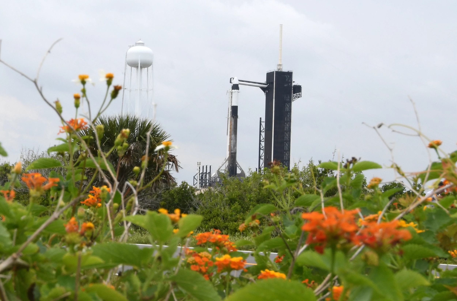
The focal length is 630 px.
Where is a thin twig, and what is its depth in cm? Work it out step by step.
Pixel: (338, 186)
Endpoints: (338, 150), (342, 212)
Apparent size = sqrt((342 - 338)**2 + (212 - 150)**2) = 62 px
Physical size ~ 5.0 cm
Distance from the camera = focal length * physical size / apparent size = 630 * 5.0 / 62 = 50.8 cm
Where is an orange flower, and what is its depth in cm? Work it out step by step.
Pixel: (330, 227)
Endpoints: (302, 230), (355, 223)
Apparent size = sqrt((355 - 302)**2 + (230 - 223)**2) = 53 px
Physical size ~ 3.7 cm
Distance from the camera = focal length * physical size / apparent size = 630 * 3.7 / 53 = 44.0 cm
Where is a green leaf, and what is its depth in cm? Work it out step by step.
Pixel: (122, 253)
Endpoints: (92, 250), (151, 256)
Apparent size = sqrt((151 - 92)**2 + (256 - 250)**2) = 59 px
Physical size ~ 4.3 cm
Distance from the camera = focal length * physical size / apparent size = 630 * 4.3 / 59 = 45.9 cm
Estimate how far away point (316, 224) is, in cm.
44.1
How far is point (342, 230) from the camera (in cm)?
43.9
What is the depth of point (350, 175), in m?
0.566
